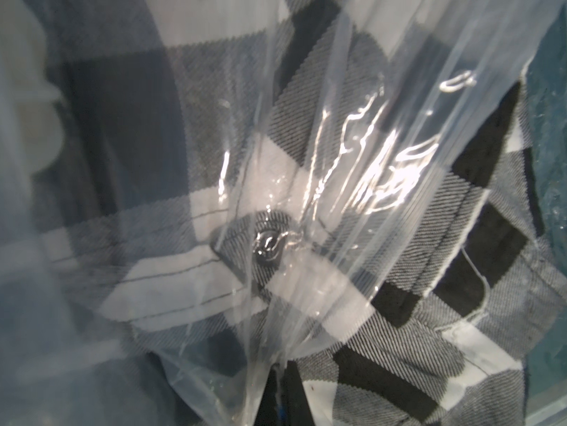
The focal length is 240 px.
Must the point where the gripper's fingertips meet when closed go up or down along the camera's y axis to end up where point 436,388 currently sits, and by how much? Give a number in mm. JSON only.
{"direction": "down", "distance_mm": 22}

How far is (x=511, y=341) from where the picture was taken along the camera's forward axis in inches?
3.82

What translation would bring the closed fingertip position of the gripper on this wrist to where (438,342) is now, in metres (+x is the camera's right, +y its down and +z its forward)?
(0.066, 0.000, 0.006)

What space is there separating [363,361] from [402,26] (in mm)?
124

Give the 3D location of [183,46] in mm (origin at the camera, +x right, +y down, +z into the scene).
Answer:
(-29, -44, 69)

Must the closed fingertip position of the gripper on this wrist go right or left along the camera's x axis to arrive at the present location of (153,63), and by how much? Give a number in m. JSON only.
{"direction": "left", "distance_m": 0.038}

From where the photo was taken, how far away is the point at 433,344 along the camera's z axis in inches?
3.96

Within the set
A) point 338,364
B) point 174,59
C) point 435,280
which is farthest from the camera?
point 338,364

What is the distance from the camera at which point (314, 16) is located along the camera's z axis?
0.231 ft

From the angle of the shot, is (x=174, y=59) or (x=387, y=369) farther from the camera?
(x=387, y=369)

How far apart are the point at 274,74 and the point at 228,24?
0.017 metres

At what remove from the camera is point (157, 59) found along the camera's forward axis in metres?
0.069

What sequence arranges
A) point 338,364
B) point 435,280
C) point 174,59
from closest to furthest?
point 174,59 → point 435,280 → point 338,364

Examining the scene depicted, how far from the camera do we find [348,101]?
7.4 cm

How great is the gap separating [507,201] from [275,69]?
0.307ft

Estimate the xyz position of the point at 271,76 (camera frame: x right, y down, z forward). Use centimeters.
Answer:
(-0.4, -3.9, 7.4)

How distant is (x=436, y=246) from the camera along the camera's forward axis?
90 millimetres

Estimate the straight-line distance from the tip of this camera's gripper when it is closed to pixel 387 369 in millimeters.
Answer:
52

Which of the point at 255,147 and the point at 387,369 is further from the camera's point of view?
the point at 387,369

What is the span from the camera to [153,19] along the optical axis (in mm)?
68

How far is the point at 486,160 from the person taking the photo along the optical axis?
8.1cm

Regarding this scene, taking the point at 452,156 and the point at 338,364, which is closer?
the point at 452,156

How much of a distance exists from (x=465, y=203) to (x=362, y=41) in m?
0.061

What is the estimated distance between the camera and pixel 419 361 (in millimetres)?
104

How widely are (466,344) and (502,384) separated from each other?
2.5cm

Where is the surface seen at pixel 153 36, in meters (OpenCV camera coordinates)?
(-0.037, -0.047, 0.068)

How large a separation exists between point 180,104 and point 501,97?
104mm
